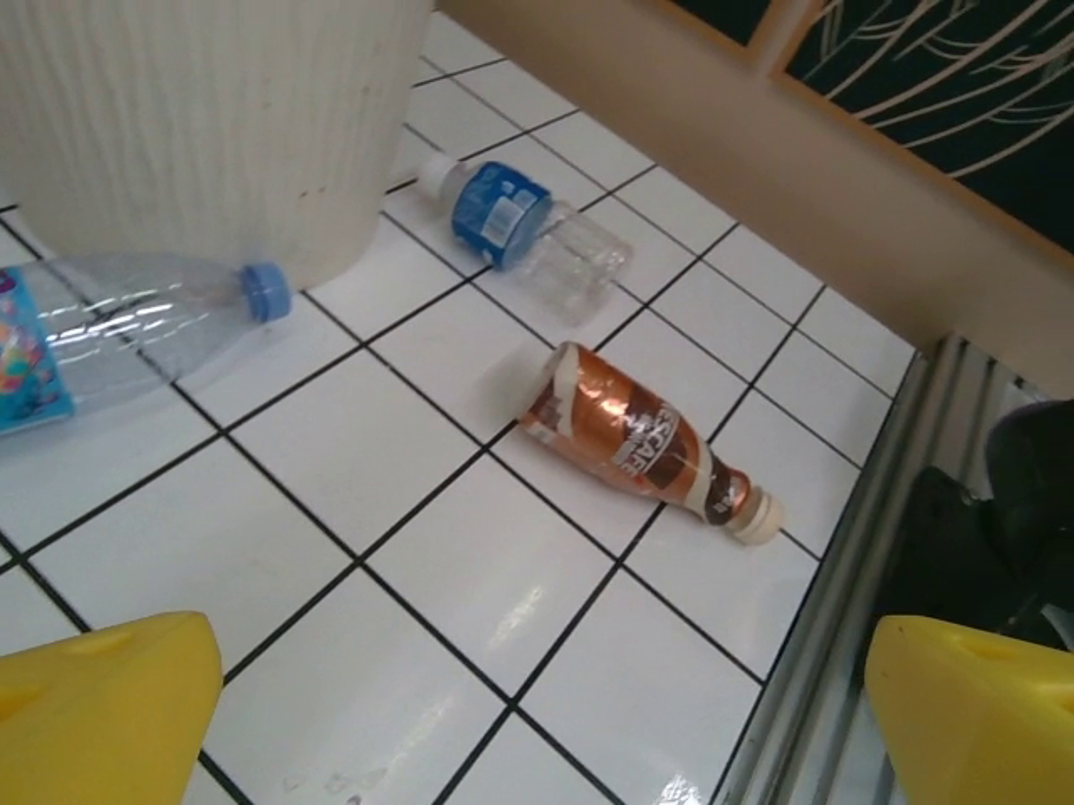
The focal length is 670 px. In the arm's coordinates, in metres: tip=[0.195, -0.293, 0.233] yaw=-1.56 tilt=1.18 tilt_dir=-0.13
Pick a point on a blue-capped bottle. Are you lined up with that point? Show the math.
Blue-capped bottle: at (106, 327)
Spot straight below the gripper: below the picture
Error right in the picture ~ -0.151 m
Error up in the picture ~ 0.187 m
Picture right, in the arm's axes = (cos(yaw), sin(yaw)) = (cos(-1.56), sin(-1.56)) = (0.011, -1.000)
Picture up, in the arm's axes = (-sin(yaw), cos(yaw)) = (1.000, 0.011)
Move = error right * picture right + error up * picture up = -0.151 * (0.011, -1.000) + 0.187 * (1.000, 0.011) = (0.185, 0.153) m
Goal = tip + move = (0.195, -0.293) + (0.185, 0.153) = (0.380, -0.140) m
Length of the move = sqrt(0.185**2 + 0.153**2) = 0.240 m
Lined up (within 0.02 m)? 0.240 >= 0.02, so no
